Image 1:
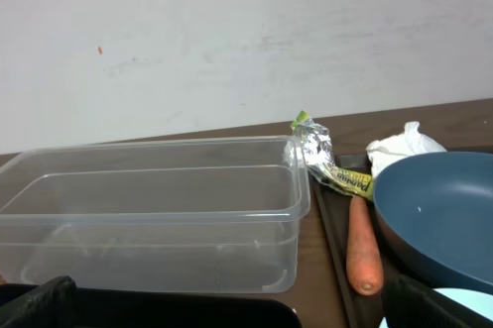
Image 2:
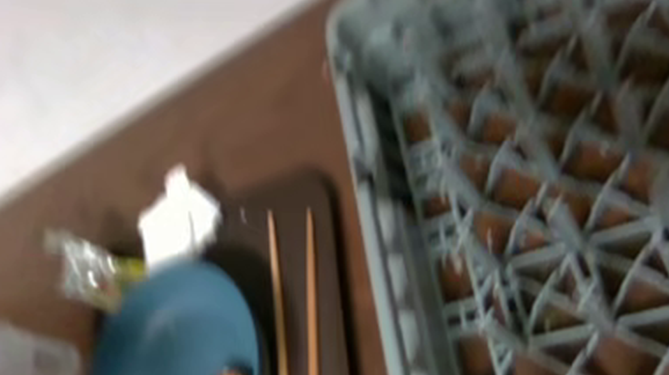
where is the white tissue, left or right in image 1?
right
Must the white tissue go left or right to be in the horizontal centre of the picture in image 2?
right
